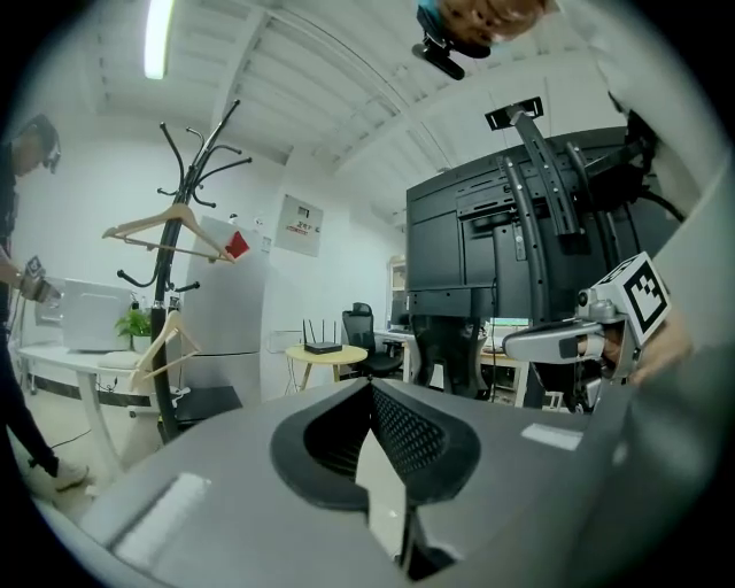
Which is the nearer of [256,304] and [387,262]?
[256,304]

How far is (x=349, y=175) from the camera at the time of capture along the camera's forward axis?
2.149 meters

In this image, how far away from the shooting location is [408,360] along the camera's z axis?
1437mm

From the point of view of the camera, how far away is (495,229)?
496 millimetres

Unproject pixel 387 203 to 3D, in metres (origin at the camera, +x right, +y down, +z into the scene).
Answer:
(0.398, -1.582, 2.823)

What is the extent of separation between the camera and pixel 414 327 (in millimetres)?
1271

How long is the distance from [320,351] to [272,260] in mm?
966

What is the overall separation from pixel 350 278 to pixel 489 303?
6.159ft

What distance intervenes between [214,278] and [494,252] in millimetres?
1397

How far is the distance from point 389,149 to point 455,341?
2152mm

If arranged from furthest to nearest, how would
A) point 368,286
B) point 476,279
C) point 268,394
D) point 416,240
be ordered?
point 368,286 → point 268,394 → point 416,240 → point 476,279

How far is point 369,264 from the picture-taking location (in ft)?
8.375

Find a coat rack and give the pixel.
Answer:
[171,240]

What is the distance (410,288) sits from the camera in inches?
30.79

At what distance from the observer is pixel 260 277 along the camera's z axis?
1.105m

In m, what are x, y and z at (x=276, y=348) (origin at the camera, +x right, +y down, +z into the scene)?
(-0.810, 0.501, 1.447)

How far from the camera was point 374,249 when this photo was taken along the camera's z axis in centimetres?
267.8
